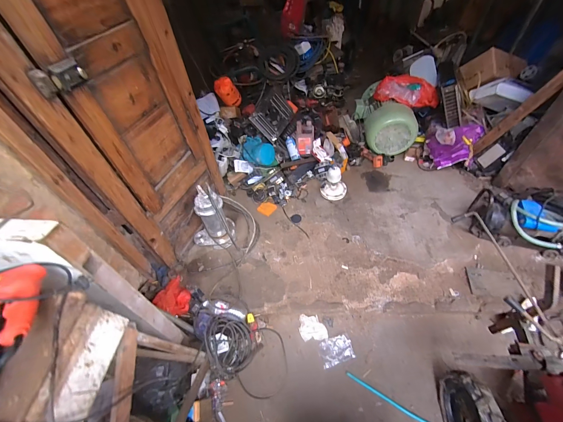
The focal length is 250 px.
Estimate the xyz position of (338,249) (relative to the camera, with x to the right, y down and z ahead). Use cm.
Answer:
(33.1, 22.5, 142.9)

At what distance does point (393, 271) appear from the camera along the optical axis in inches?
52.60

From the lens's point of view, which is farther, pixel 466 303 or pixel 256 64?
pixel 256 64

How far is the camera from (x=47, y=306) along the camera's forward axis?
53.2cm

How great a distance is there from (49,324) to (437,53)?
2935 millimetres

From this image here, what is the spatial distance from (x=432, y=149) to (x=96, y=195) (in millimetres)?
1970

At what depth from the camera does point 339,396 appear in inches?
42.16

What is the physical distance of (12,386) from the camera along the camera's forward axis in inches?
18.06

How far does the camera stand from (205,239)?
1462 millimetres

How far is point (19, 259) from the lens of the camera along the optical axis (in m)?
0.612

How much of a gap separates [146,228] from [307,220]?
90.9 centimetres

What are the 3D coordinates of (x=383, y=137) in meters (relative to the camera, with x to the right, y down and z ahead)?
(0.754, -0.541, 1.822)

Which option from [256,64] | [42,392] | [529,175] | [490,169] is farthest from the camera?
[256,64]

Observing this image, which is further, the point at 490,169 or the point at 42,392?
the point at 490,169

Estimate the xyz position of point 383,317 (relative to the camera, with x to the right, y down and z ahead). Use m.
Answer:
(0.509, 0.533, 1.232)

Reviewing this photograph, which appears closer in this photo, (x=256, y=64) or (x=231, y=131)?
(x=231, y=131)

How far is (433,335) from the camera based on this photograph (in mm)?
1156

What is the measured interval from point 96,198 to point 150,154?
277mm

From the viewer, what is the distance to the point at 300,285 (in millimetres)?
1328

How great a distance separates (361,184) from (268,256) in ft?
2.801

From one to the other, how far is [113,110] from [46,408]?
84.2 centimetres

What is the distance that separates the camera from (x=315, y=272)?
136.6 cm

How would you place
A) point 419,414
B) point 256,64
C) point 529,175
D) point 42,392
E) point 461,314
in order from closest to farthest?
point 42,392
point 419,414
point 461,314
point 529,175
point 256,64
